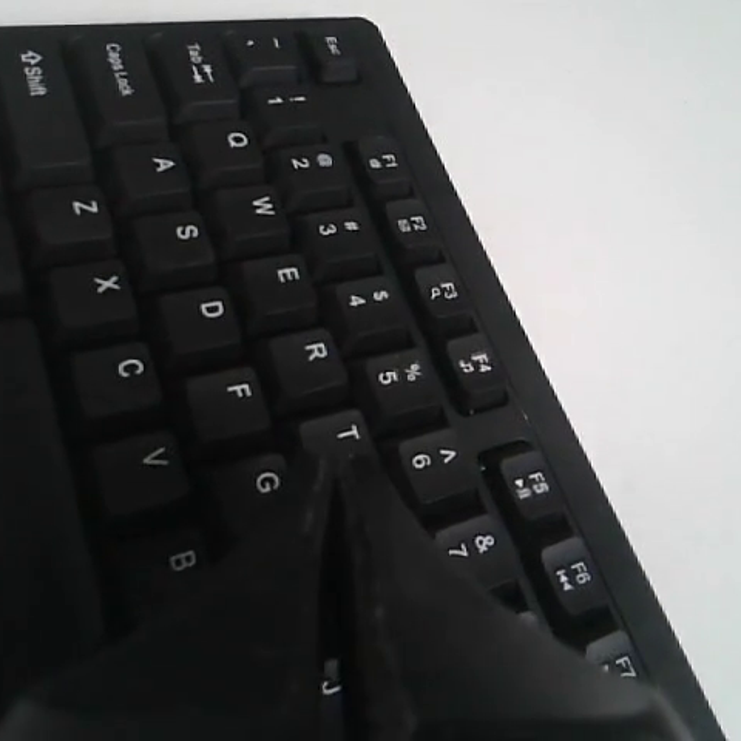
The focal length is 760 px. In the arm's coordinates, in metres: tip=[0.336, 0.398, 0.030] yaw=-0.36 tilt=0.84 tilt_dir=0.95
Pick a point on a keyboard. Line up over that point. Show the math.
Keyboard: at (147, 263)
Spot straight below the gripper: (298, 570)
Gap right in the picture ≈ -0.033 m
Gap up in the picture ≈ 0.059 m
Picture right, in the arm's axes = (cos(yaw), sin(yaw)) = (cos(-0.36), sin(-0.36)) = (0.936, -0.352)
Picture up, in the arm's axes = (-sin(yaw), cos(yaw)) = (0.352, 0.936)
Move = gap right * picture right + gap up * picture up = -0.033 * (0.936, -0.352) + 0.059 * (0.352, 0.936) = (-0.010, 0.067) m
New position = tip + move = (0.336, 0.398) + (-0.010, 0.067) = (0.326, 0.465) m
Length of the move = sqrt((-0.010)^2 + 0.067^2) = 0.068 m
Lined up already (within 0.02 m)? 0.068 >= 0.02, so no
